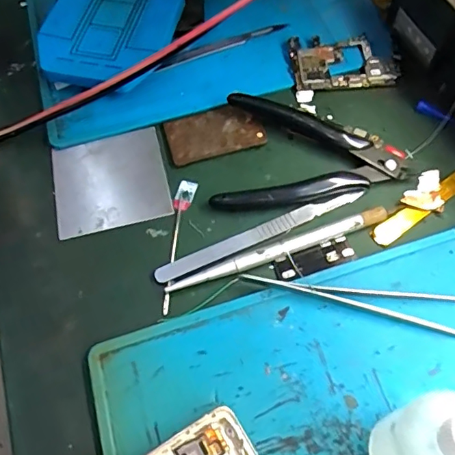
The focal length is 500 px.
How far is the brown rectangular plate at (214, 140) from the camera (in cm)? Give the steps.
Opposite edges: (168, 150), (261, 125)
True span ≈ 6.2 cm
Apparent span = √((261 - 168)² + (150 - 125)²) = 96 px
Distance = focal length × true span / apparent span = 500 × 6.2 / 96 = 32.3 cm
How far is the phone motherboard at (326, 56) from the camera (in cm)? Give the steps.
Opposite edges: (290, 65), (396, 64)
True span ≈ 7.2 cm
Apparent span = √((396 - 290)² + (65 - 64)²) = 106 px
Distance = focal length × true span / apparent span = 500 × 7.2 / 106 = 34.0 cm
